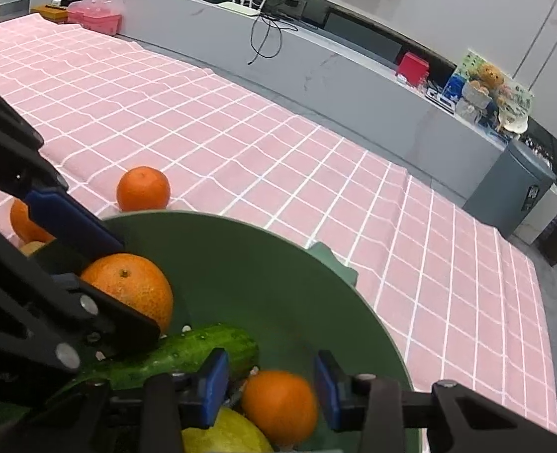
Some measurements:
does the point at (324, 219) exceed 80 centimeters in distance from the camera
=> nope
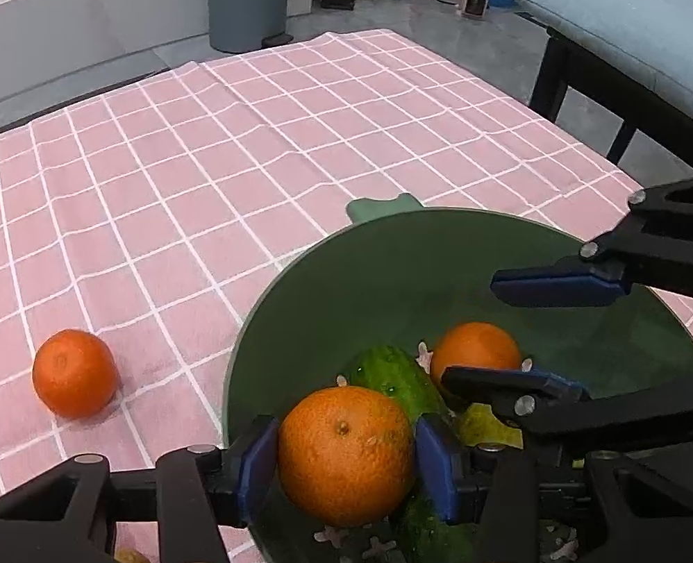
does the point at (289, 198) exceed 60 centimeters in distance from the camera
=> nope
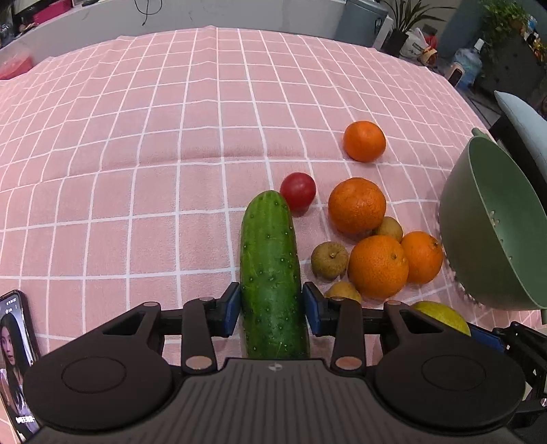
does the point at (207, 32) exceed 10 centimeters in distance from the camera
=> yep
